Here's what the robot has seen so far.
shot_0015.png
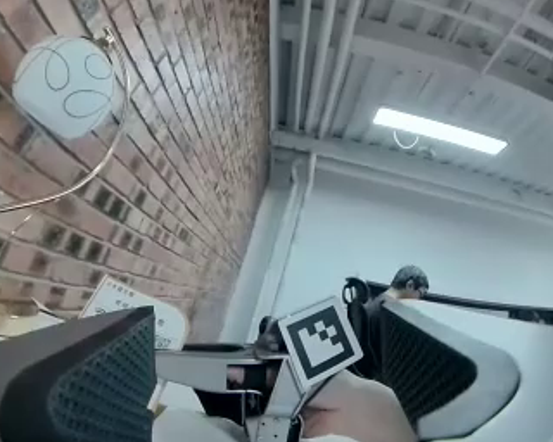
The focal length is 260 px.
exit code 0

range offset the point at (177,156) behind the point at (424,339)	2.5 ft
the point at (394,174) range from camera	9.7 ft
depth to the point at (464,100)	6.7 ft
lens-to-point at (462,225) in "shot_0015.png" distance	10.2 ft
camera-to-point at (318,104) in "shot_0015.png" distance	7.0 ft
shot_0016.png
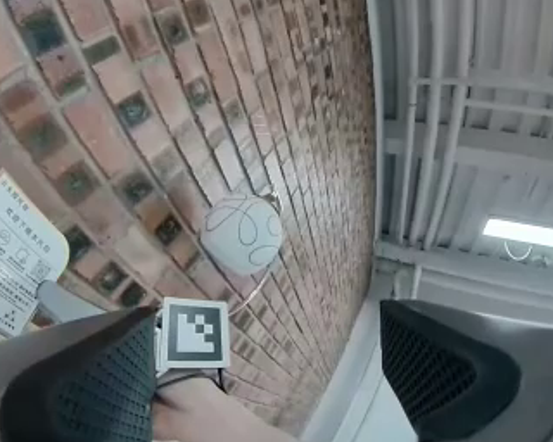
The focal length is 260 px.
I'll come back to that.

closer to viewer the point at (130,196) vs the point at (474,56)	the point at (130,196)
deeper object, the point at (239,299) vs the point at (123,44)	the point at (239,299)
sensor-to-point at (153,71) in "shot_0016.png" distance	1.0 ft
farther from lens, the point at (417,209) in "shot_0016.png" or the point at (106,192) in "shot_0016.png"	the point at (417,209) in "shot_0016.png"
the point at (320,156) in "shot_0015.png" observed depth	9.4 ft
